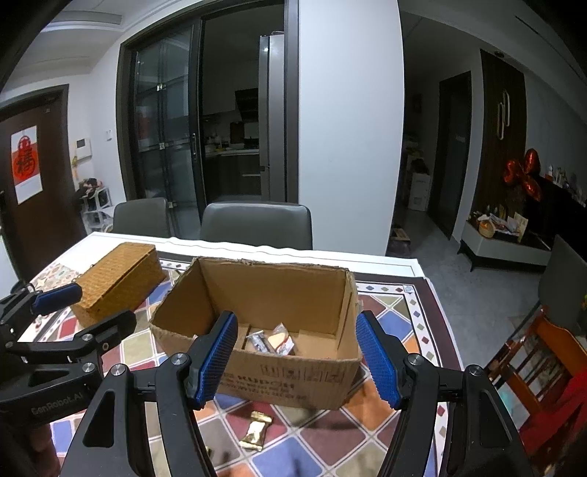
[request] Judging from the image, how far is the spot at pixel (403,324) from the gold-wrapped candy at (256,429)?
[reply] 32.4 cm
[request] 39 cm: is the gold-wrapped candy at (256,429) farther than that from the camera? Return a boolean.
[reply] false
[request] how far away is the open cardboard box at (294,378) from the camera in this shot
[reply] 20.4 cm
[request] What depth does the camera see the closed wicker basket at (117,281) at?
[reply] 36.0 cm
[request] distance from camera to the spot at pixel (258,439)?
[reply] 21.4 cm
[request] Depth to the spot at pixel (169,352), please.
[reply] 22.2 cm
